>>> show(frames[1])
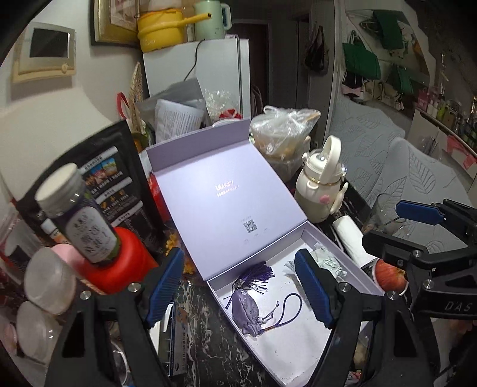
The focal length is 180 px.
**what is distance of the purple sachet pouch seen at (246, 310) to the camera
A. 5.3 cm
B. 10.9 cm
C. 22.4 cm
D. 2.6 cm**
C.

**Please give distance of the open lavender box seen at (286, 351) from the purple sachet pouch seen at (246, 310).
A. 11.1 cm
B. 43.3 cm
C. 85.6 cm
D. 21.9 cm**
A.

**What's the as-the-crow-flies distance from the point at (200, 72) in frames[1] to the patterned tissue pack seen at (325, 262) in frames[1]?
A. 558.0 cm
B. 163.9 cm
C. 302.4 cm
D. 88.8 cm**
D.

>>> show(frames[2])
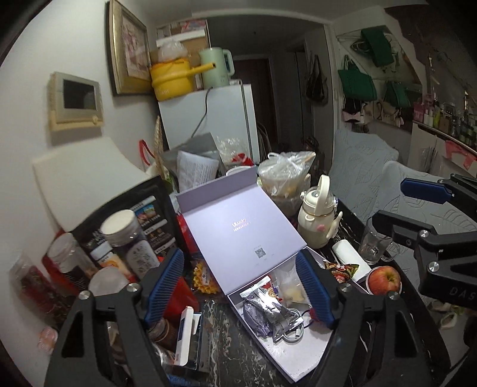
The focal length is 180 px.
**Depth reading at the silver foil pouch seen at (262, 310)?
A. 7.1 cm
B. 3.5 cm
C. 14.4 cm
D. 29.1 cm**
D.

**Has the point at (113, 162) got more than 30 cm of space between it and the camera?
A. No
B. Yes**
B.

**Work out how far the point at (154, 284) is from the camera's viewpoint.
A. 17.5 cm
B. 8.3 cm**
B.

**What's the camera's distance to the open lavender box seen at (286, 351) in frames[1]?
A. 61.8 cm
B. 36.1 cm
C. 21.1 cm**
C.

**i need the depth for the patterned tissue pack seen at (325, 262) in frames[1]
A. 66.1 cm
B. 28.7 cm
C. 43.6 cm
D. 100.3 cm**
B.

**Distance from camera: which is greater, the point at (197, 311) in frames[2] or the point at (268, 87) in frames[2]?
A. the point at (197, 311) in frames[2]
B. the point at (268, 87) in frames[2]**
B.

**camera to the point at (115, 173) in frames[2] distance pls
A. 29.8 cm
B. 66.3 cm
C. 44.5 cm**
C.

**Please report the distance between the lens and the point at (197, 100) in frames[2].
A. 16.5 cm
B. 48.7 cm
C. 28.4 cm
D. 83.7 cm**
D.

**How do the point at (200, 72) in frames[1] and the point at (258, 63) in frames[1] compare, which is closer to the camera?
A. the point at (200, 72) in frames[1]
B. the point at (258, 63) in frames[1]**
A.

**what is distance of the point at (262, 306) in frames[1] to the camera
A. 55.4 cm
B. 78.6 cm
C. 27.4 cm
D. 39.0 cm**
C.

